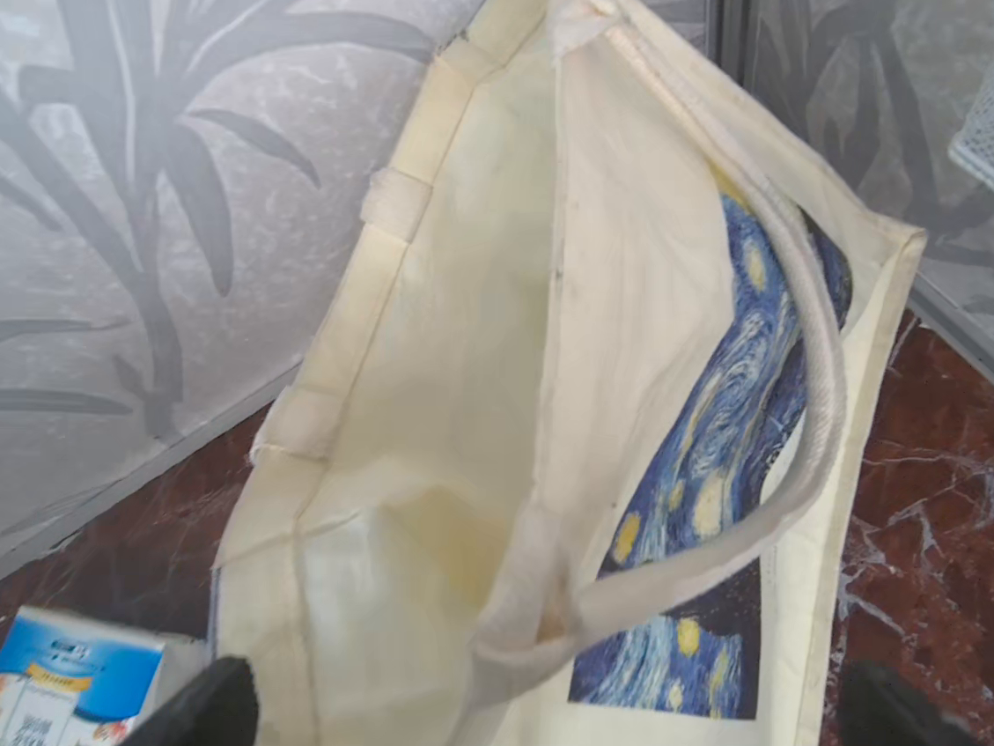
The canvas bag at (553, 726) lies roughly 10 cm from the fingertips.
